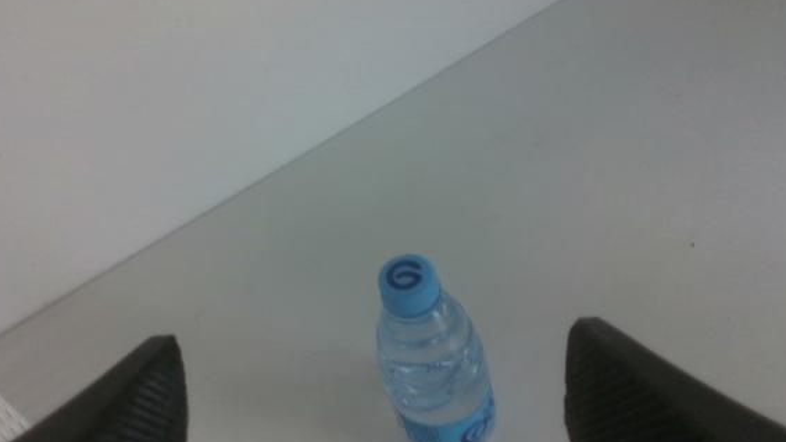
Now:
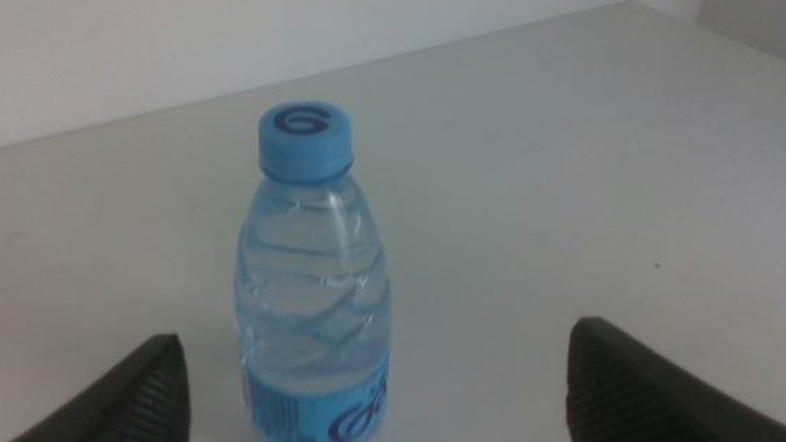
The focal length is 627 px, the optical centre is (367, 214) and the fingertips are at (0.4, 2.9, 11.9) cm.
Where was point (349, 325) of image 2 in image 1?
[462, 379]
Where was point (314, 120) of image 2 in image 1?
[412, 273]
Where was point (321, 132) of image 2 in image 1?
[419, 284]
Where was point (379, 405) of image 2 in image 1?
[491, 414]
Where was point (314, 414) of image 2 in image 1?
[449, 434]
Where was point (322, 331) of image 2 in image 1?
[445, 390]
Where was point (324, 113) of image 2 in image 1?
[416, 265]
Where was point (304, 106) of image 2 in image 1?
[402, 261]
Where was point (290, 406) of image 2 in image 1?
[433, 432]
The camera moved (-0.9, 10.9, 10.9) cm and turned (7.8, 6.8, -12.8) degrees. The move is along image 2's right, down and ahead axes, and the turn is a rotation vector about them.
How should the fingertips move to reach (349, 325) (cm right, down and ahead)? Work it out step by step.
Match in image 1: (462, 379)
Lens distortion: small
Without the rotation = (462, 379) rotated by (-7.8, -6.8, 12.8) degrees = (340, 482)
Shift in y = 482 - 325 = 157 px
Pixels from centre = 482 - 214 = 268 px
Depth = (focal length · move down - pixels from centre · move ahead) / shift = (627 · 10.9 - 268 · 10.9) / 157 = (6834.3 - 2921.2) / 157 = 3913.1 / 157 = 24.9 cm
Right of the camera = (x - centre x) · depth / focal length = (349 - 367) · 24.9 / 627 = -0.7 cm
Down from the camera = (y - centre y) · depth / focal length = (325 - 214) · 24.9 / 627 = 4.4 cm
Offset = (right, down, depth) - fingertips = (-0.7, 4.4, 24.9) - (0.4, 2.9, 11.9) = (-1.1, 1.5, 13.0) cm
Between the fingers? no
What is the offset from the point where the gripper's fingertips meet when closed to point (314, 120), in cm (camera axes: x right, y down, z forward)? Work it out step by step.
Match in image 1: (412, 273)
Lens distortion: small
Without the rotation = (412, 273) rotated by (-7.8, -6.8, 12.8) degrees = (314, 361)
Shift in y = 361 - 120 = 241 px
Pixels from centre = 361 - 214 = 147 px
Depth = (focal length · move down - pixels from centre · move ahead) / shift = (627 · 10.9 - 147 · 10.9) / 241 = (6834.3 - 1602.3) / 241 = 5232 / 241 = 21.7 cm
Right of the camera = (x - centre x) · depth / focal length = (314 - 367) · 21.7 / 627 = -1.8 cm
Down from the camera = (y - centre y) · depth / focal length = (120 - 214) · 21.7 / 627 = -3.3 cm
Offset = (right, down, depth) - fingertips = (-1.8, -3.3, 21.7) - (0.4, 2.9, 11.9) = (-2.2, -6.2, 9.8) cm
Between the fingers? no
